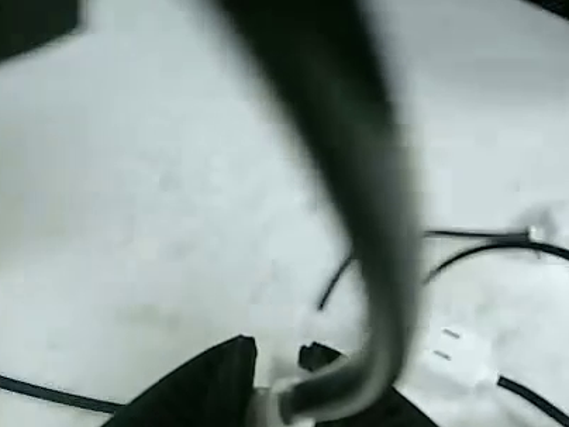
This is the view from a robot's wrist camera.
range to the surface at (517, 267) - 313 millimeters.
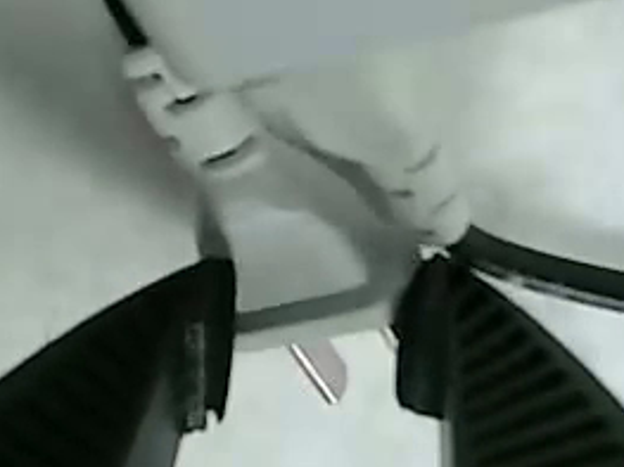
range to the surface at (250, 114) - 109 millimeters.
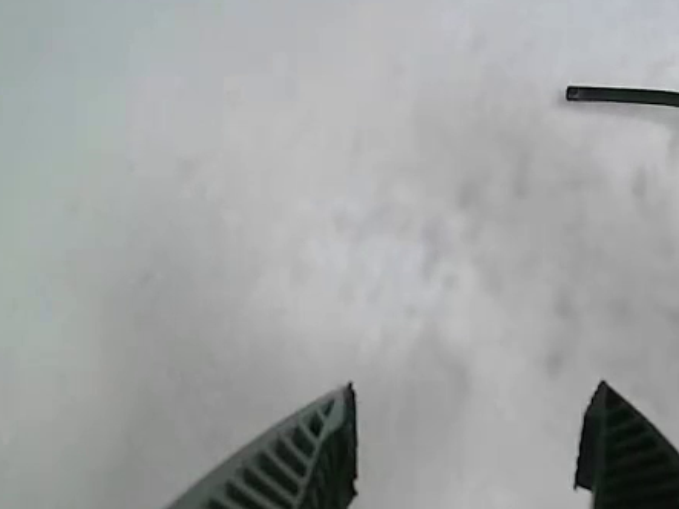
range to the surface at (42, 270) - 242 millimeters.
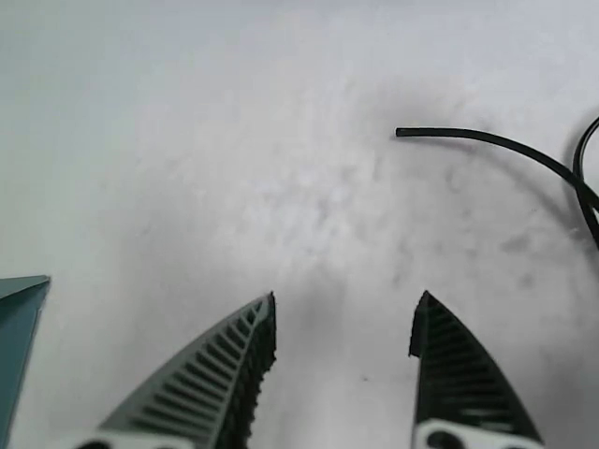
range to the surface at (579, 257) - 178 millimeters.
